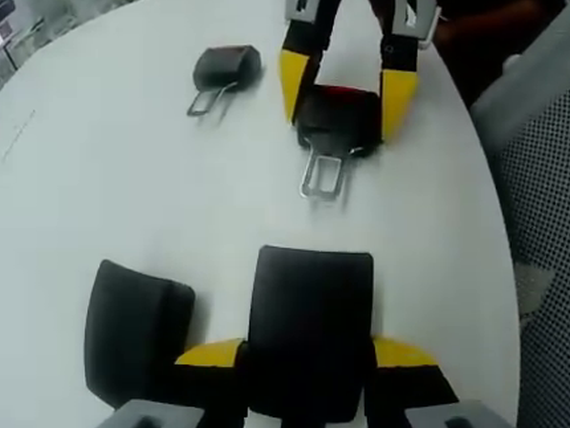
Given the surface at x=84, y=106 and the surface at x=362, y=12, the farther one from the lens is the surface at x=362, y=12.
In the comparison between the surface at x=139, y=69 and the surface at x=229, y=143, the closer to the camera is the surface at x=229, y=143.
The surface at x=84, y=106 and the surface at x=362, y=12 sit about 355mm from each other.
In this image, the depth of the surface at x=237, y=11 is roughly 306mm.
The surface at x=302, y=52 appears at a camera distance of 158mm.
